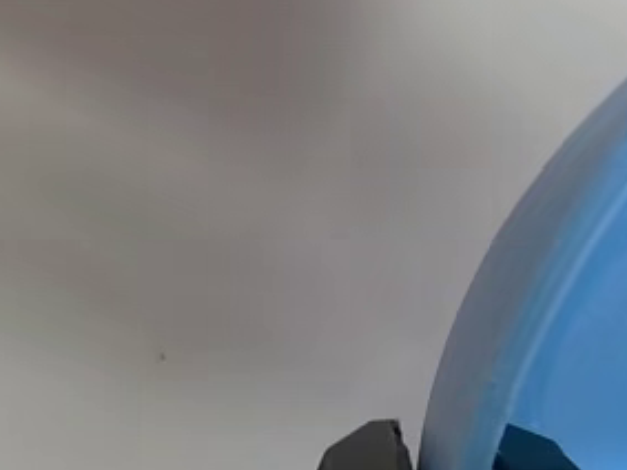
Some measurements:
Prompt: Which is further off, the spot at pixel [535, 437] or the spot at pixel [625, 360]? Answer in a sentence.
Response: Comparing the spot at pixel [535, 437] with the spot at pixel [625, 360], the object at greater depth is the spot at pixel [625, 360].

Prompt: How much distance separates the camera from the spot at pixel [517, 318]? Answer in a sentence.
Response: The spot at pixel [517, 318] lies at roughly 65 millimetres from the camera.

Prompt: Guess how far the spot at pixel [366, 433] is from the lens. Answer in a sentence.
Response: The spot at pixel [366, 433] lies at roughly 77 millimetres from the camera.

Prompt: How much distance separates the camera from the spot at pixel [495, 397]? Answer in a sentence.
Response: The range from the camera to the spot at pixel [495, 397] is 65 millimetres.

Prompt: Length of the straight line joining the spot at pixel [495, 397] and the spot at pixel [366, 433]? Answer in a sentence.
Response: In the real scene, the spot at pixel [495, 397] and the spot at pixel [366, 433] are separated by 16 millimetres, point to point.

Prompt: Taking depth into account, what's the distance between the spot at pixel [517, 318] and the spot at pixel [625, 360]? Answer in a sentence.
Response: The spot at pixel [625, 360] lies at a distance from the spot at pixel [517, 318] of about 58 millimetres.

